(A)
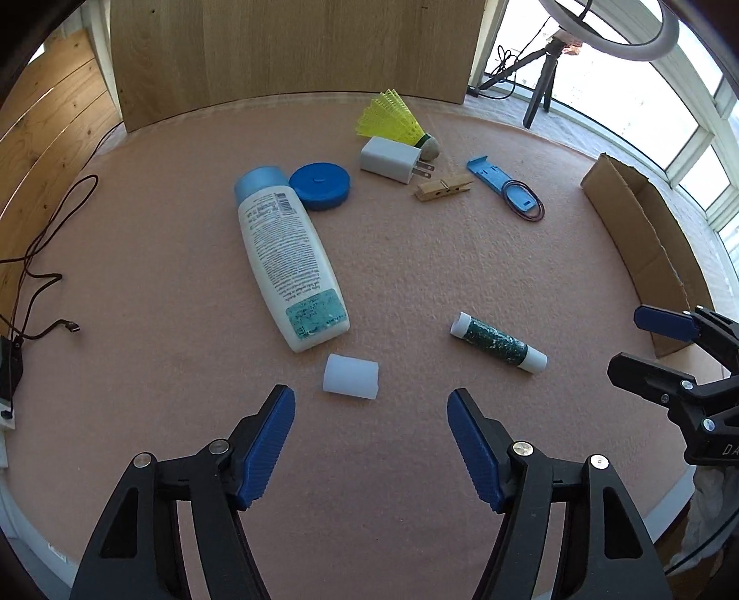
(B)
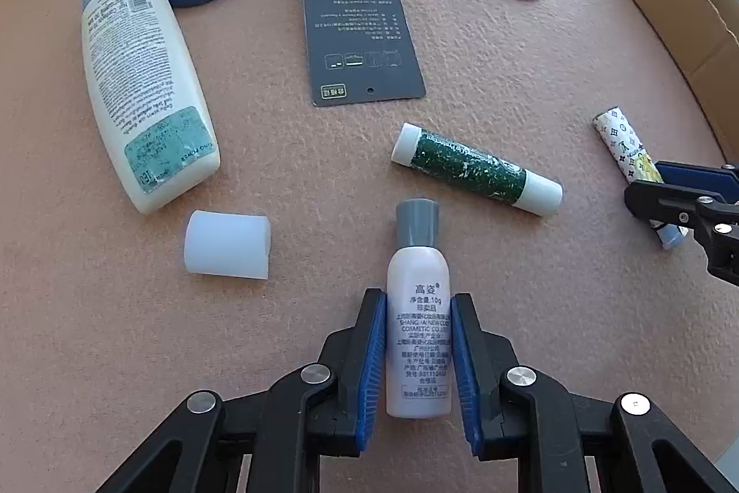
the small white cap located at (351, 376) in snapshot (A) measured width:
0.030 m.
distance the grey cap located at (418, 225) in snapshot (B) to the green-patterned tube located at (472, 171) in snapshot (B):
0.031 m.
